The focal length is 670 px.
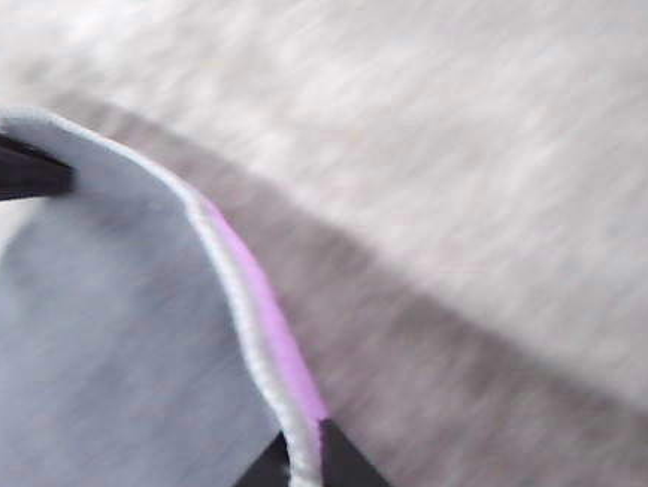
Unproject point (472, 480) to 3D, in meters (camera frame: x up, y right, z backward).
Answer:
(-0.048, 0.030, -0.136)

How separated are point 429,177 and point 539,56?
0.121ft

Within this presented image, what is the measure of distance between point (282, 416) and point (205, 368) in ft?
0.27

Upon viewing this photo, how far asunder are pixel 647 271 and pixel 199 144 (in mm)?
153

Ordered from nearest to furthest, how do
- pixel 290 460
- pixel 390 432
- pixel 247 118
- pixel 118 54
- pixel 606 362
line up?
pixel 290 460
pixel 606 362
pixel 390 432
pixel 247 118
pixel 118 54

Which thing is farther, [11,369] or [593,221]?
[11,369]

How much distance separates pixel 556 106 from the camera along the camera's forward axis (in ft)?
0.51

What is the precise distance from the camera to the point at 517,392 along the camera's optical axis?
0.14m

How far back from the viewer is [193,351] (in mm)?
200

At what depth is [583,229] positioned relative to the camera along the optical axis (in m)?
0.14

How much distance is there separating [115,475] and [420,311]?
0.11m

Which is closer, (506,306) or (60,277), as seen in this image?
(506,306)

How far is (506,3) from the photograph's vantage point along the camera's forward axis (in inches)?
6.81

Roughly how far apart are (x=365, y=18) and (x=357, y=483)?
0.15 metres

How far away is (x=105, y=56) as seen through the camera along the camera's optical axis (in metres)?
0.30

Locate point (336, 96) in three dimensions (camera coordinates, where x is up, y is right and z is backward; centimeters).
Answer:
(4.3, 0.4, -20.0)

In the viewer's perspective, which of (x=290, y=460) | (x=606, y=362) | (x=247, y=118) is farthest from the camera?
(x=247, y=118)

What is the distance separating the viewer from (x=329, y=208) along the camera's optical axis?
18.6 centimetres

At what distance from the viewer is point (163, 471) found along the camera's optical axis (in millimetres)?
190

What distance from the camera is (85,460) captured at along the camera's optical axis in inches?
8.40

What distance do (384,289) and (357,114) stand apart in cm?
5.4

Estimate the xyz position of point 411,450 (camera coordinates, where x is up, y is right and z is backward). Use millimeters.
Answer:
(-45, 19, -146)

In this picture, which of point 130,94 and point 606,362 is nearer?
point 606,362
